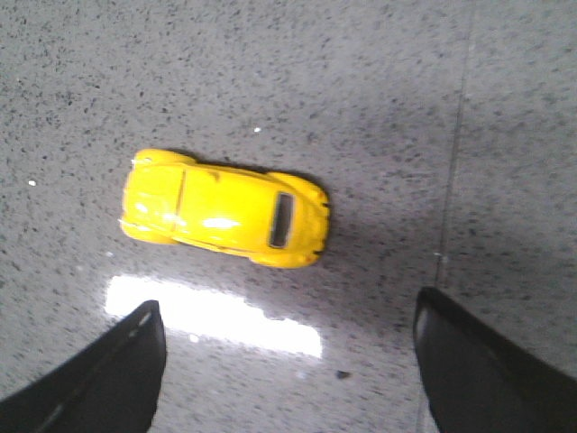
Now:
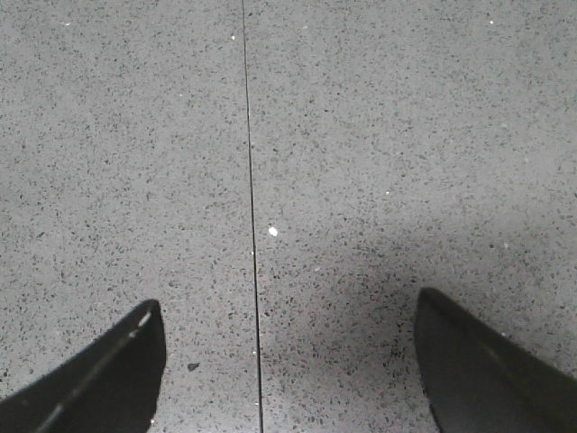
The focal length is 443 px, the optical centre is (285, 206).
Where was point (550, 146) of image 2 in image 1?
out of view
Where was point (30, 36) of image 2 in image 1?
out of view
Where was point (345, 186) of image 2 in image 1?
out of view
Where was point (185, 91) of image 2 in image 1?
out of view
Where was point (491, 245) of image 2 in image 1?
out of view
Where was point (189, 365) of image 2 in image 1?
[339, 373]
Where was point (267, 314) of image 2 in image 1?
hidden
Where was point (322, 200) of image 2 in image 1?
[556, 205]
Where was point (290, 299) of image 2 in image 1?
hidden
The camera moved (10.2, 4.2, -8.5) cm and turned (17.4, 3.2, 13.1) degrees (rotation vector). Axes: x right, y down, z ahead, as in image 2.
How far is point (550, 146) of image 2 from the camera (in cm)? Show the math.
In image 1: out of view, so can't triangulate
Depth by eye: about 31.0 cm
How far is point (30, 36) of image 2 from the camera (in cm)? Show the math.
In image 1: out of view, so can't triangulate
Depth by eye: about 39.1 cm
